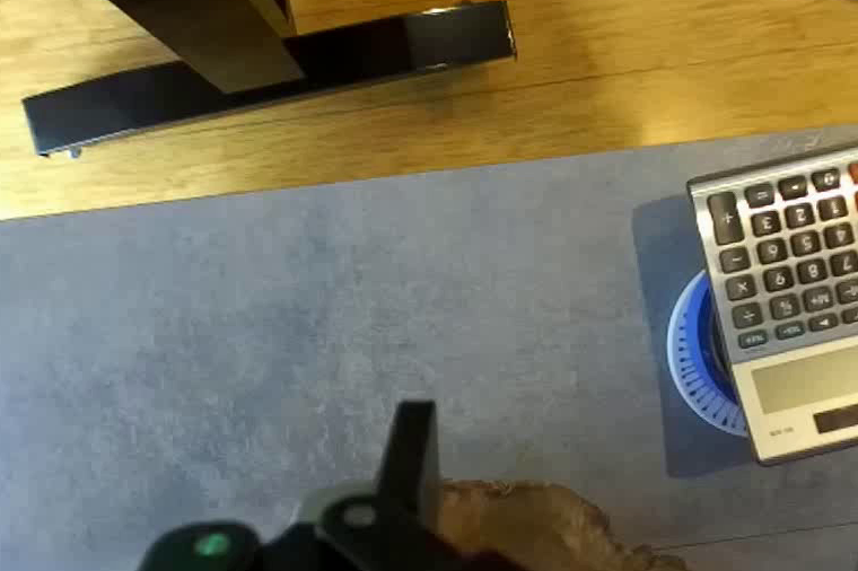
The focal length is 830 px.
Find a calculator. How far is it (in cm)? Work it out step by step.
Location: (800, 220)
Opposite edges: (782, 159), (853, 442)
Size in the image = √((853 − 782)² + (442 − 159)²) = 292 px
True size ≈ 14.4 cm
Distance = focal length × true size / size in the image = 830 × 14.4 / 292 = 40.9 cm
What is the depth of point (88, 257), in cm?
44.2
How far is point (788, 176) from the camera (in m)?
0.405
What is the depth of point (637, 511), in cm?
46.4
